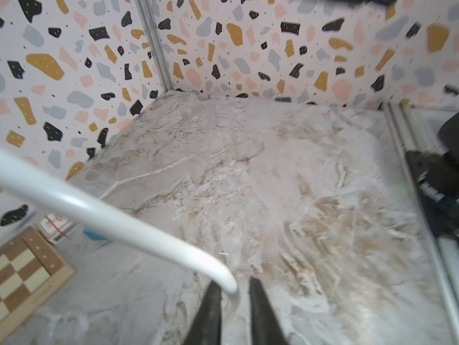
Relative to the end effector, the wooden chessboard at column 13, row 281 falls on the left.
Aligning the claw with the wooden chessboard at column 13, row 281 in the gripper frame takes 32.4 centimeters left and 16.0 centimeters down.
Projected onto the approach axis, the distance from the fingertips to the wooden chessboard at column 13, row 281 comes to 12.5 centimeters.
